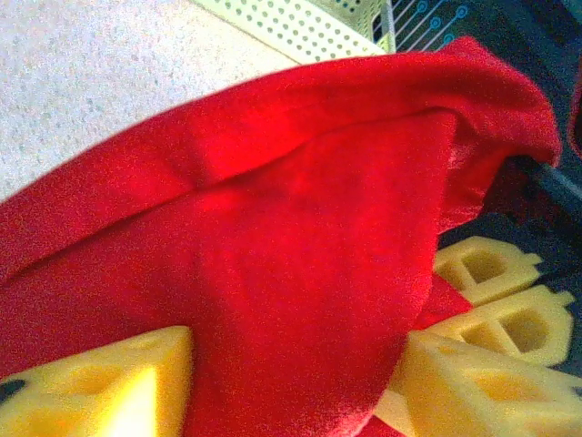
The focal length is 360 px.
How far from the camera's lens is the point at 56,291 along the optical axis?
9.9 centimetres

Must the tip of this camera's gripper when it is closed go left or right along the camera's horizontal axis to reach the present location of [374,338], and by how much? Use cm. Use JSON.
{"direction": "right", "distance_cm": 1.9}

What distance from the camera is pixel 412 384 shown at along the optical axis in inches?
3.34

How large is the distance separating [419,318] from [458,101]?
68mm

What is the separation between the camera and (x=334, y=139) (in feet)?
0.365

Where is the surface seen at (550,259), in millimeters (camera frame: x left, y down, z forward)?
(-77, 12, 103)

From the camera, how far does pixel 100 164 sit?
0.096m

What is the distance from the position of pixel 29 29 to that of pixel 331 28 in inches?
12.71

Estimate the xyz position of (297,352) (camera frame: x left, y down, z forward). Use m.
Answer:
(-0.002, 0.032, 0.084)

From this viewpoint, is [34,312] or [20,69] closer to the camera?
[34,312]

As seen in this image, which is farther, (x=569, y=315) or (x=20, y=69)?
(x=20, y=69)

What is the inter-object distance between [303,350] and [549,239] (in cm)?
8.5

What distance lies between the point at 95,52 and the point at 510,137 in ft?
1.211

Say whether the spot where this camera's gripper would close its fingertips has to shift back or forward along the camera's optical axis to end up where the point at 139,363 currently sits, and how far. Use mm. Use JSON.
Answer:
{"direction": "back", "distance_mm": 22}

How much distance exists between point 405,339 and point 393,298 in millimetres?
11

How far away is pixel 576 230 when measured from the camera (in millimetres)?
103

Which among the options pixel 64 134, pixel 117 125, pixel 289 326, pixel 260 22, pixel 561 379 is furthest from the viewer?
pixel 260 22

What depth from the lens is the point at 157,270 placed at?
9.6cm

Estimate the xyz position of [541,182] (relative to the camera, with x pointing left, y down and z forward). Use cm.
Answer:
(-8.2, -1.2, 11.4)

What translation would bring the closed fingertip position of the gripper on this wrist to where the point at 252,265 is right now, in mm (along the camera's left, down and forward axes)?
(12, -22, 1)

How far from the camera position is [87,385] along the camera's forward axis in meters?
0.071

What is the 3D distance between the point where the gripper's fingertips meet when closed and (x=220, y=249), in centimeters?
3.3

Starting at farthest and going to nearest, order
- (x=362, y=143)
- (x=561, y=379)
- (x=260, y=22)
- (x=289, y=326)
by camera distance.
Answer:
(x=260, y=22) > (x=362, y=143) > (x=289, y=326) > (x=561, y=379)

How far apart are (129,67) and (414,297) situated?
36.8cm

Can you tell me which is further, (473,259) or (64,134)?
(64,134)

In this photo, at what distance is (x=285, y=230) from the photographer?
100mm

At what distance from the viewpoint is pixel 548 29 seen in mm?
517
